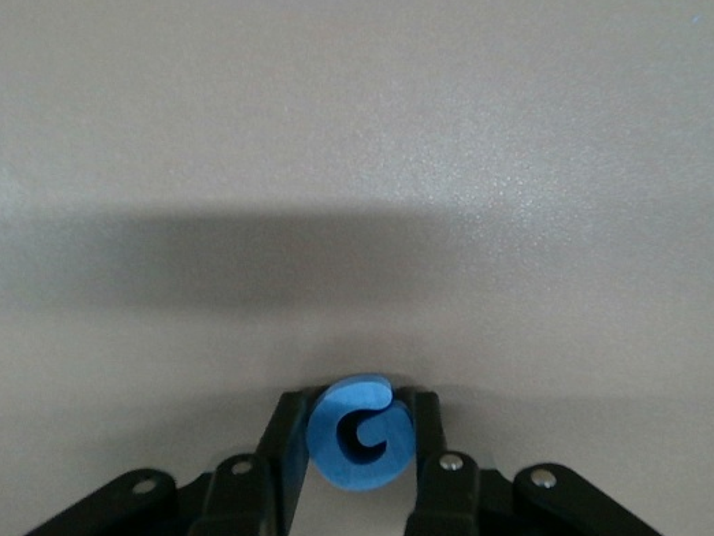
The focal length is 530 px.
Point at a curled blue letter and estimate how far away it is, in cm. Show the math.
Location: (359, 430)
Edge pixels: (329, 389), (390, 480)
Apparent size = sqrt((390 - 329)**2 + (480 - 389)**2) = 110 px
True size ~ 3.1 cm
Distance = focal length * true size / apparent size = 530 * 3.1 / 110 = 14.9 cm
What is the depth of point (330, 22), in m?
0.153
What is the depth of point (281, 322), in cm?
15.5
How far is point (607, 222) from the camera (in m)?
0.157
